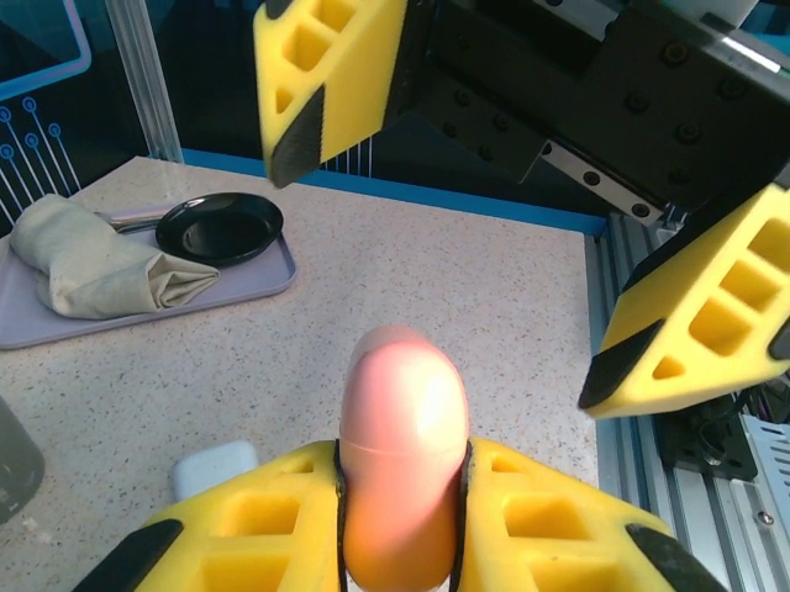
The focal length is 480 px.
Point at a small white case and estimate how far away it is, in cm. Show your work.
Position in the image: (212, 469)
Edge pixels: (172, 483), (254, 448)
Apparent span = sqrt((254 - 172)**2 + (483 - 448)**2) = 89 px
Actual span ~ 6.1 cm
Depth = focal length * actual span / apparent span = 480 * 6.1 / 89 = 32.9 cm
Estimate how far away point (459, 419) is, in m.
0.075
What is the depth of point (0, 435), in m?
0.311
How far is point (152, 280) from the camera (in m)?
0.474
